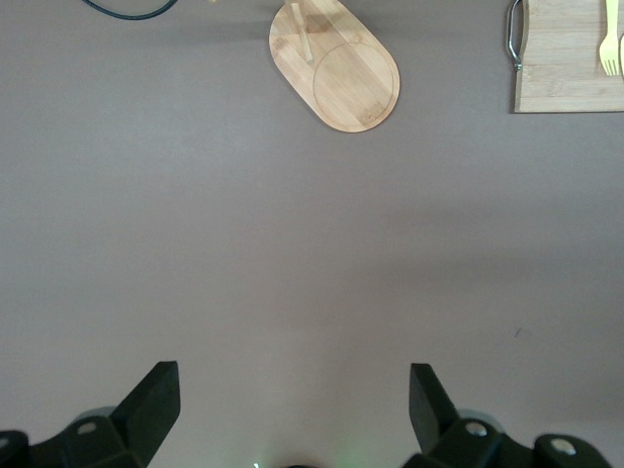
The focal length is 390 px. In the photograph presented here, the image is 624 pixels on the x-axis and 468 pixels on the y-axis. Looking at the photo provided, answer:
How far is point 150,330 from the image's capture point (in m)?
0.663

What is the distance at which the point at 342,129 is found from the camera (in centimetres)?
59.6

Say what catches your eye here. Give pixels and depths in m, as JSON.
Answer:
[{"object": "table", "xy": [292, 386], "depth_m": 0.675}]

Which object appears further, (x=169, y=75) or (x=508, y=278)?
(x=508, y=278)

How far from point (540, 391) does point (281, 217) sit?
53.9cm

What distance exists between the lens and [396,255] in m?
0.633

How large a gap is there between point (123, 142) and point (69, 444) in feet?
1.955

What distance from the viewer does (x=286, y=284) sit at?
2.117 ft

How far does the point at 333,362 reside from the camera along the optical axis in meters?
0.666

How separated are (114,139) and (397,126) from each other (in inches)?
17.28

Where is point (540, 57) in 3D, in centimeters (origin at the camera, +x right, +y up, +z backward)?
(33.3, 25.8, -56.3)

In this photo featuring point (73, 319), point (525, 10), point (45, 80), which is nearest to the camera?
point (525, 10)

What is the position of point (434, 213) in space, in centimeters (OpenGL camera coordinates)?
(19.5, 3.2, -62.1)

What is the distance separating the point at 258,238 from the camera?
0.634 meters

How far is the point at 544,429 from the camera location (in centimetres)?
67.8

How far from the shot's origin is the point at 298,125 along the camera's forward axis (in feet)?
1.979

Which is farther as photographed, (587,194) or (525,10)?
(587,194)

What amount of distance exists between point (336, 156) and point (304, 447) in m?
0.512
